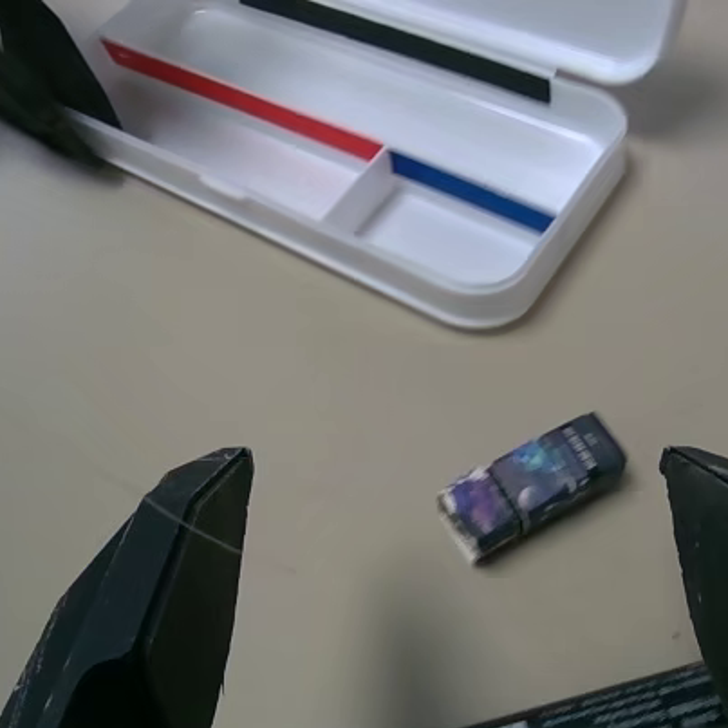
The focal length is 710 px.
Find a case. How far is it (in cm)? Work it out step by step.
Pixel: (430, 145)
Edge pixels: (116, 164), (624, 164)
Span in the image = 624 − 116 = 508 px
Actual span ≈ 17.2 cm
Depth = focal length × actual span ÷ span in the image = 710 × 17.2 ÷ 508 = 24.0 cm
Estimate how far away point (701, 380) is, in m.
0.18
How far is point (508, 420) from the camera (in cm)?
18.7
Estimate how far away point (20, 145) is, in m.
0.27
